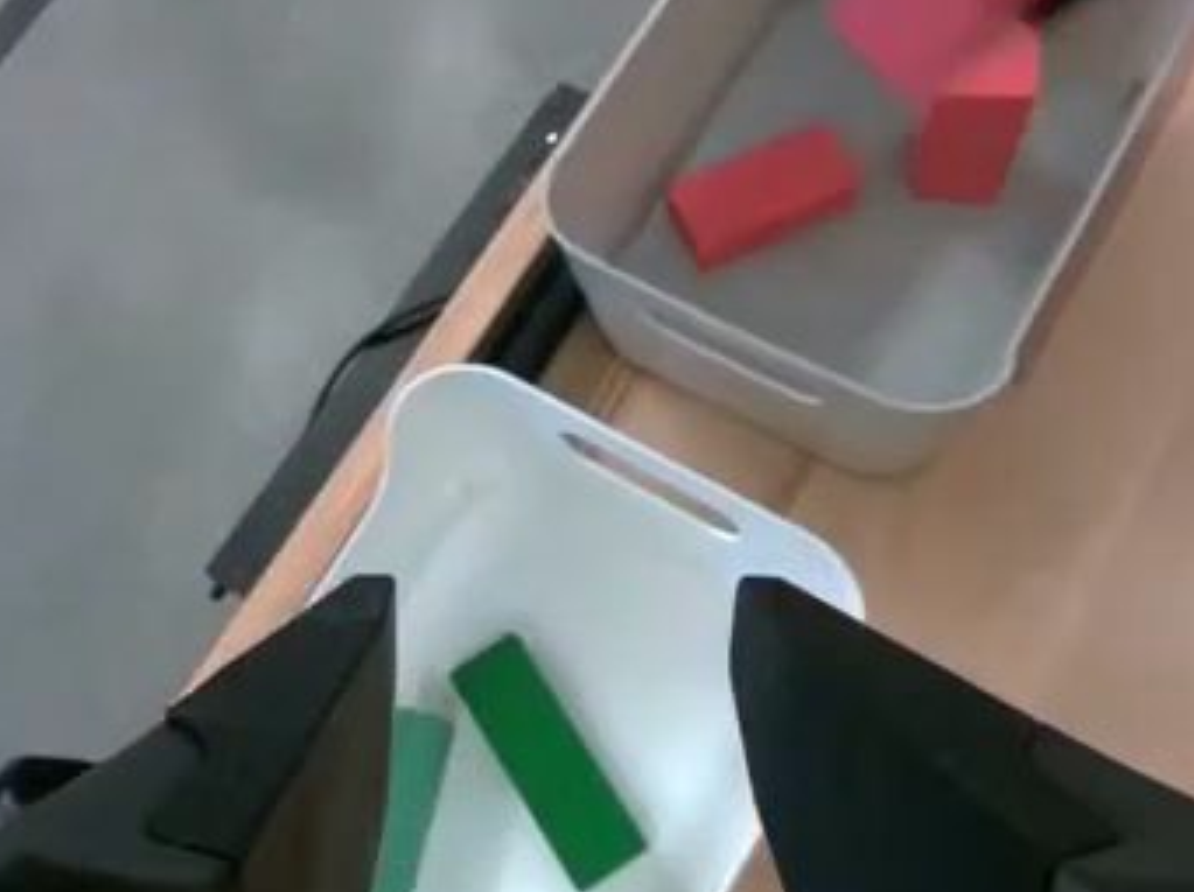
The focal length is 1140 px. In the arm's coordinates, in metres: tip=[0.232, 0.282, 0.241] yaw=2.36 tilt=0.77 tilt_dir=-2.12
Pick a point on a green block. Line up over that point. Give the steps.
Green block: at (593, 834)
Going straight down, the gripper lands at: (706, 819)
Gap right in the image ≈ -0.031 m
Gap up in the image ≈ -0.004 m
Image right, in the arm's axes = (cos(yaw), sin(yaw)) = (cos(2.36), sin(2.36)) = (-0.710, 0.704)
Image up, in the arm's axes = (-sin(yaw), cos(yaw)) = (-0.704, -0.710)
Move = gap right × image right + gap up × image up = -0.031 × (-0.710, 0.704) + (-0.004) × (-0.704, -0.710) = (0.025, -0.019) m
New position = tip + move = (0.232, 0.282) + (0.025, -0.019) = (0.257, 0.263) m
Length of the move = √(0.025² + (-0.019)²) = 0.031 m
Lined up already (within 0.02 m)? 0.031 ≥ 0.02, so no
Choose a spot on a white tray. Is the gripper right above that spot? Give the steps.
White tray: at (530, 547)
Going straight down, the gripper lands at: (706, 819)
Gap right in the image ≈ -0.050 m
Gap up in the image ≈ 0.086 m
Image right, in the arm's axes = (cos(yaw), sin(yaw)) = (cos(2.36), sin(2.36)) = (-0.710, 0.704)
Image up, in the arm's axes = (-sin(yaw), cos(yaw)) = (-0.704, -0.710)
Move = gap right × image right + gap up × image up = -0.050 × (-0.710, 0.704) + 0.086 × (-0.704, -0.710) = (-0.025, -0.096) m
New position = tip + move = (0.232, 0.282) + (-0.025, -0.096) = (0.207, 0.186) m
Length of the move = √((-0.025)² + (-0.096)²) = 0.099 m
Lined up (within 0.02 m)? 0.099 ≥ 0.02, so no
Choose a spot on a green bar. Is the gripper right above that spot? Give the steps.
Green bar: at (421, 729)
Going straight down, the gripper lands at: (706, 819)
Gap right in the image ≈ -0.082 m
Gap up in the image ≈ 0.027 m
Image right, in the arm's axes = (cos(yaw), sin(yaw)) = (cos(2.36), sin(2.36)) = (-0.710, 0.704)
Image up, in the arm's axes = (-sin(yaw), cos(yaw)) = (-0.704, -0.710)
Move = gap right × image right + gap up × image up = -0.082 × (-0.710, 0.704) + 0.027 × (-0.704, -0.710) = (0.039, -0.077) m
New position = tip + move = (0.232, 0.282) + (0.039, -0.077) = (0.271, 0.205) m
Length of the move = √(0.039² + (-0.077)²) = 0.086 m
Lined up (within 0.02 m)? 0.086 ≥ 0.02, so no
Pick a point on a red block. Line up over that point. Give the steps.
Red block: at (779, 183)
Going straight down, the gripper lands at: (706, 819)
Gap right in the image ≈ 0.040 m
Gap up in the image ≈ 0.203 m
Image right, in the arm's axes = (cos(yaw), sin(yaw)) = (cos(2.36), sin(2.36)) = (-0.710, 0.704)
Image up, in the arm's axes = (-sin(yaw), cos(yaw)) = (-0.704, -0.710)
Move = gap right × image right + gap up × image up = 0.040 × (-0.710, 0.704) + 0.203 × (-0.704, -0.710) = (-0.171, -0.116) m
New position = tip + move = (0.232, 0.282) + (-0.171, -0.116) = (0.061, 0.166) m
Length of the move = √((-0.171)² + (-0.116)²) = 0.207 m
Lined up already (within 0.02 m)? 0.207 ≥ 0.02, so no
